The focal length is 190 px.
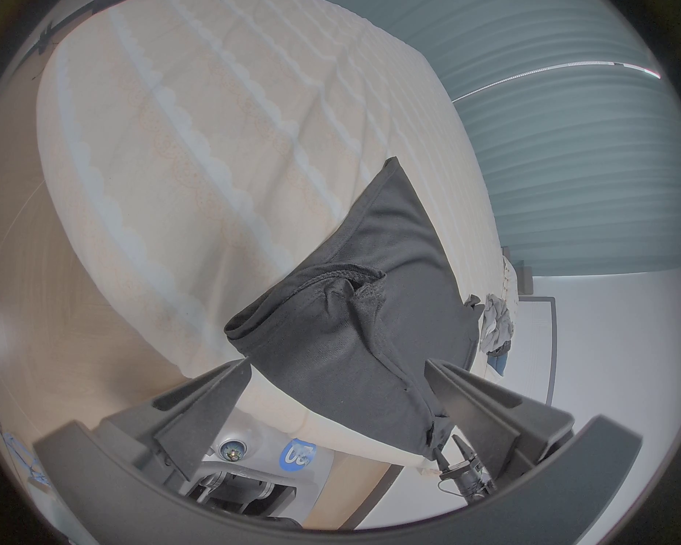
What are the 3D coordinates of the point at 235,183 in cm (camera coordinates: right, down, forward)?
(-7.7, -6.6, 12.1)

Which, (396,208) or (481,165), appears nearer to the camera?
(396,208)

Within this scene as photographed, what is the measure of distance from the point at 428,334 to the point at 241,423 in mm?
283

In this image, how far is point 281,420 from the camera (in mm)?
146

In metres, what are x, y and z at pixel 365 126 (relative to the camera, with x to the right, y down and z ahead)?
(0.034, -0.196, 0.215)

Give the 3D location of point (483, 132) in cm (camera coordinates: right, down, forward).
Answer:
(106.1, -102.7, 99.0)

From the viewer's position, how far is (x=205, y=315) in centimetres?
10.8

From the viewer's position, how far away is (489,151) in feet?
3.47

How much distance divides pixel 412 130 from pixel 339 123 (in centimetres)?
21.5

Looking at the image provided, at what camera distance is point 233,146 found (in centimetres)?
11.7

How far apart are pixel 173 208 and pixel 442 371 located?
181 millimetres

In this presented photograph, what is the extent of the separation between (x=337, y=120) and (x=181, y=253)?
0.21 m

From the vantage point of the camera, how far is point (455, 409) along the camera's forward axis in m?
0.06

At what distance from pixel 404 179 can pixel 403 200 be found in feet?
0.11

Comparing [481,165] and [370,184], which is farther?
[481,165]

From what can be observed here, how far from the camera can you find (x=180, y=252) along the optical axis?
98 millimetres

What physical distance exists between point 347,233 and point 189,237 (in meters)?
0.13

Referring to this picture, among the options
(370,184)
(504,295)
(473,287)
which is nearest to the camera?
(370,184)

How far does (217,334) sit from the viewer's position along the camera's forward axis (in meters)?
0.11

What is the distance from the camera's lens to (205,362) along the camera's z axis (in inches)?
4.24

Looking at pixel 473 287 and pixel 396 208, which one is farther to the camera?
pixel 473 287

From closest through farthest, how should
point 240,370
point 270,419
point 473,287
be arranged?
point 240,370 → point 270,419 → point 473,287

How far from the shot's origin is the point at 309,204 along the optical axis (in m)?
0.16
